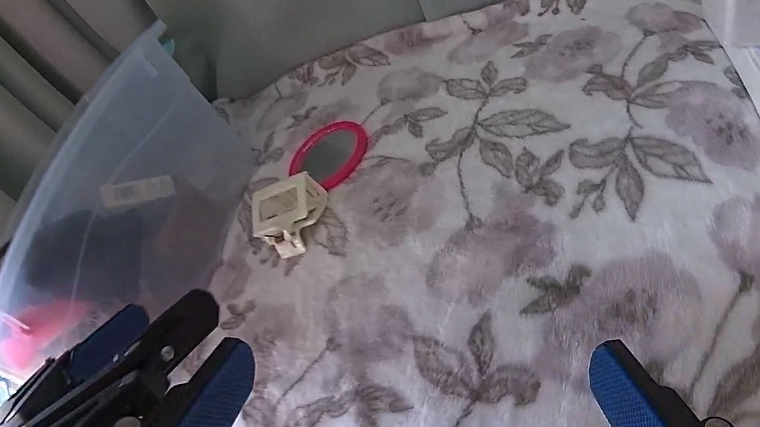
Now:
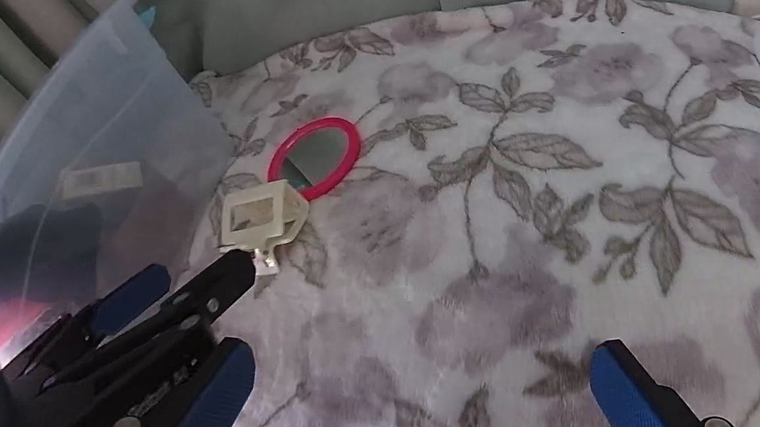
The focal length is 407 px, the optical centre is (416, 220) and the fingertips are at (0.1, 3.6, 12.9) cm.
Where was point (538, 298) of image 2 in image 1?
[525, 236]
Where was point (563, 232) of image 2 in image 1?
[541, 182]
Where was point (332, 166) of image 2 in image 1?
[345, 160]
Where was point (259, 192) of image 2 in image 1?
[284, 185]
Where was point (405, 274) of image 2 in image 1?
[413, 234]
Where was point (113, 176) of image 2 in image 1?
[149, 188]
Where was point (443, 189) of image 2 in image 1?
[439, 164]
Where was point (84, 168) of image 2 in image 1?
[123, 182]
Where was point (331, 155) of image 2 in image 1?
[342, 152]
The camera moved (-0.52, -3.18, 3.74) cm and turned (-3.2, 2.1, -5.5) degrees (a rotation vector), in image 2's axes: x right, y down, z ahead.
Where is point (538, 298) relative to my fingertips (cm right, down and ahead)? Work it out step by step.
Same point in image 1: (525, 236)
Lens distortion: small
Corrected for the turn = (525, 236) rotated by (3.2, -2.1, 5.5) degrees = (508, 223)
Disparity in y = 223 − 298 = -75 px
Pixels from centre = 223 − 220 = 3 px
Depth = (focal length × move down − pixels from centre × move ahead) ÷ disparity = (407 × (-3.18) − 3 × 3.74) ÷ (-75) = (-1294.26 − 11.22) ÷ (-75) = -1305.48 ÷ (-75) = 17.4 cm
Right of the camera ≈ 5.4 cm
Down from the camera ≈ 3.5 cm
From the fingertips = (right, down, depth) − fingertips = (5.4, 3.5, 17.4) − (0.1, 3.6, 12.9) = (5.3, -0.1, 4.5) cm
Between the fingers? no
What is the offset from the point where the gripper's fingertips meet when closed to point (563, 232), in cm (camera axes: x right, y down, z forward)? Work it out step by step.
Same point in image 1: (541, 182)
Lens distortion: small
Corrected for the turn = (541, 182) rotated by (3.2, -2.1, 5.5) degrees = (530, 171)
Disparity in y = 171 − 232 = -61 px
Pixels from centre = 171 − 220 = -49 px
Depth = (focal length × move down − pixels from centre × move ahead) ÷ disparity = (407 × (-3.18) − (-49) × 3.74) ÷ (-61) = (-1294.26 − (-183.26)) ÷ (-61) = -1111 ÷ (-61) = 18.2 cm
Right of the camera ≈ 6.8 cm
Down from the camera ≈ 0.6 cm
From the fingertips = (right, down, depth) − fingertips = (6.8, 0.6, 18.2) − (0.1, 3.6, 12.9) = (6.7, -3.0, 5.3) cm
Between the fingers? no
